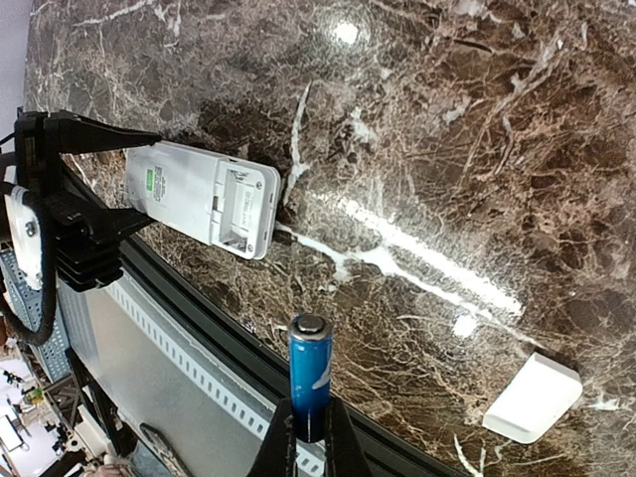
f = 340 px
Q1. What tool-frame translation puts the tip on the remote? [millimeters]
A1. left by 68, up by 26, forward by 130

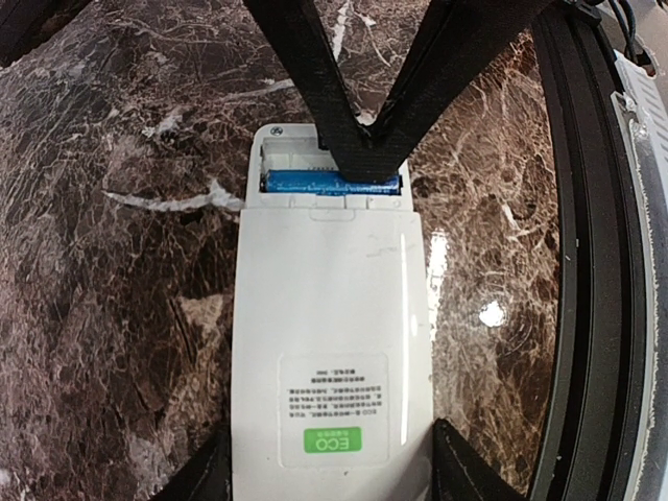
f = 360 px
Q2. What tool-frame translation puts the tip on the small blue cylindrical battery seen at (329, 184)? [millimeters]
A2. left by 1, up by 62, forward by 46

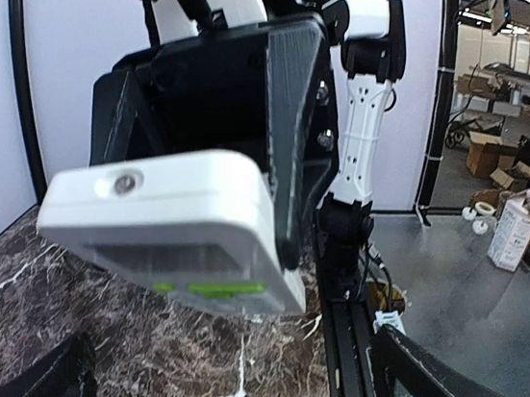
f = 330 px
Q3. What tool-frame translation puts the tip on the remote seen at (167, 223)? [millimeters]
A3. left by 13, up by 55, back by 12

